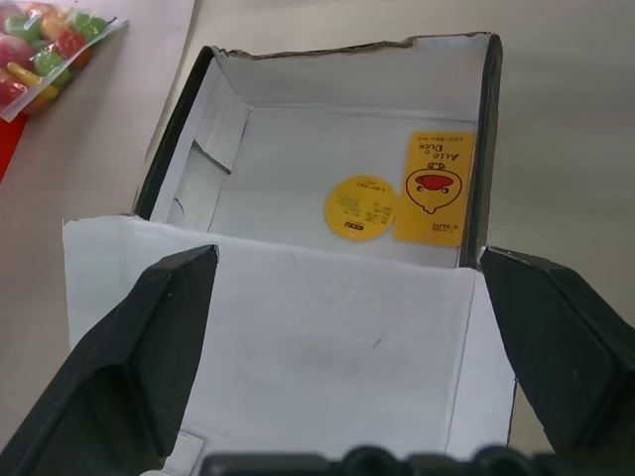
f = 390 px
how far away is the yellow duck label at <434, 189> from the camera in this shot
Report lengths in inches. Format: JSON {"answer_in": 9.1}
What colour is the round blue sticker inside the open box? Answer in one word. Yellow
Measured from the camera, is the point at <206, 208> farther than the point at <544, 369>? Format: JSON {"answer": true}
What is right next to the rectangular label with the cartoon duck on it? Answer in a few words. A round sticker
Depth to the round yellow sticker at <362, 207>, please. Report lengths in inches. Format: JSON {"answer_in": 9.4}
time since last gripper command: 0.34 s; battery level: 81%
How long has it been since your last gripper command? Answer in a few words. 0.34 seconds
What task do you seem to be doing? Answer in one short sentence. I seem to be opening or closing a white box with my gripper.
